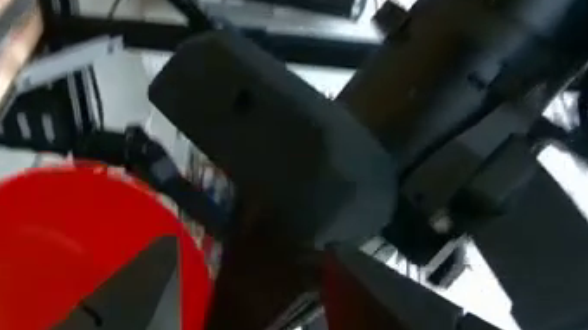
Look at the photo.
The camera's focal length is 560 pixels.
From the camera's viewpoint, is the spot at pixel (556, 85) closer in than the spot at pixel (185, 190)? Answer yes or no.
Yes
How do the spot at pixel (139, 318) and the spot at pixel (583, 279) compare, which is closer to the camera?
The spot at pixel (139, 318)
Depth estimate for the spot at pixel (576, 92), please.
202 mm
